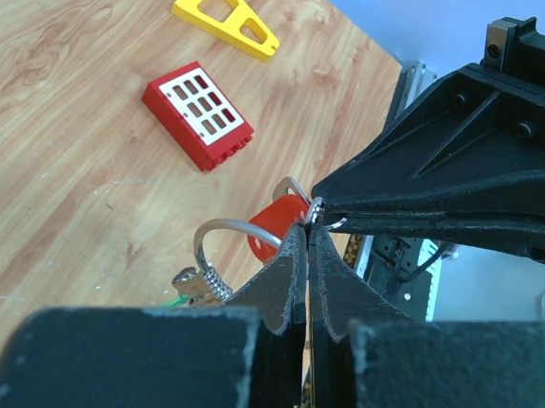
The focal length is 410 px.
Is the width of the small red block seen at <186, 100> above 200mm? no
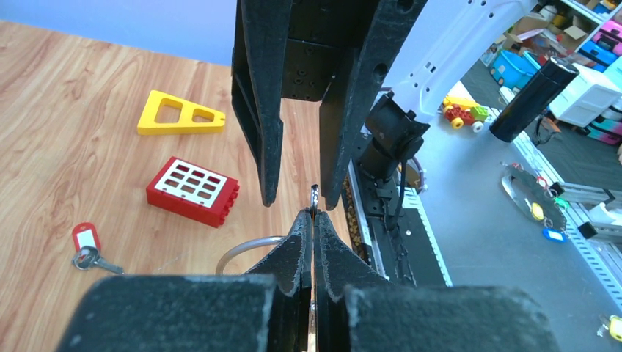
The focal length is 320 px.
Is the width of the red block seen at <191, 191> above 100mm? no
